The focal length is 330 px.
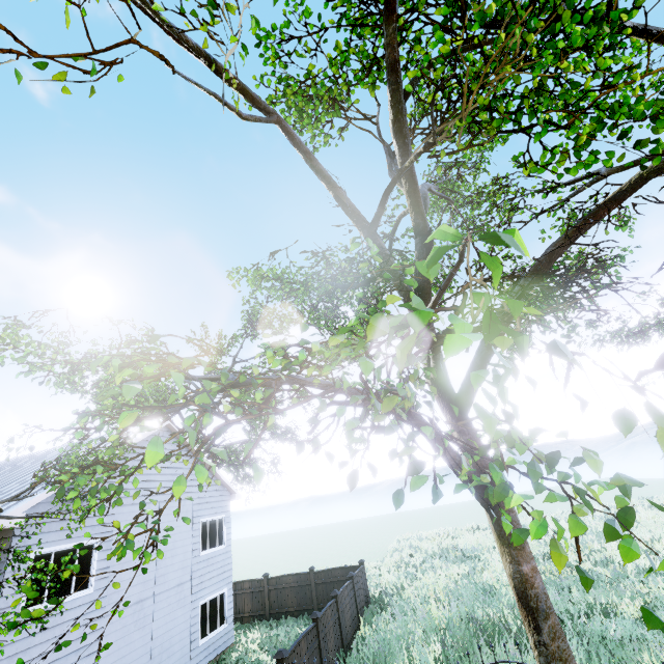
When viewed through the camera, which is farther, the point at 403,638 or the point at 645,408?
the point at 403,638

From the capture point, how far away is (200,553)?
47.3 ft

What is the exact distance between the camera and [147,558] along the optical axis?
390 centimetres

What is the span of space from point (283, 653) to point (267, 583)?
1152cm

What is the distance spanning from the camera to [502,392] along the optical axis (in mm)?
1292

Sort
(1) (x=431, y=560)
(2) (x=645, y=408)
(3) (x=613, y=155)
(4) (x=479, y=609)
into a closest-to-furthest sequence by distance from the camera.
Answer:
1. (2) (x=645, y=408)
2. (3) (x=613, y=155)
3. (4) (x=479, y=609)
4. (1) (x=431, y=560)

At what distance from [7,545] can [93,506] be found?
7.30 meters

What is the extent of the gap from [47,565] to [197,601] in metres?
6.85

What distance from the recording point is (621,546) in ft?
5.96

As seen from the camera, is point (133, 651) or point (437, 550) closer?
point (133, 651)

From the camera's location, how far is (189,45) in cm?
499

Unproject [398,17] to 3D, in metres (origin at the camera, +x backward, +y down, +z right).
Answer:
(-6.23, -5.91, 1.26)

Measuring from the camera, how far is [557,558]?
174cm

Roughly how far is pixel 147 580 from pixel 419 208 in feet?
48.7

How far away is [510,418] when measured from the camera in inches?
109

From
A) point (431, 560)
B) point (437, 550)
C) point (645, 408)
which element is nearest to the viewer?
point (645, 408)

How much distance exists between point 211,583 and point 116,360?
16.6m

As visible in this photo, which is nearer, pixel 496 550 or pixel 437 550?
pixel 496 550

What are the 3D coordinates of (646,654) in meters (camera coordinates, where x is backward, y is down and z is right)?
(-8.60, 8.35, 8.16)

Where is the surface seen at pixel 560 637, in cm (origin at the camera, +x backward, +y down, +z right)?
(-470, 432, 324)

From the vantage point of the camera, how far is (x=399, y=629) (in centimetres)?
1270

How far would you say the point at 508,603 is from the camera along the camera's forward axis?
13266 millimetres

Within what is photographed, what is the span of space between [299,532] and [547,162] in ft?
245
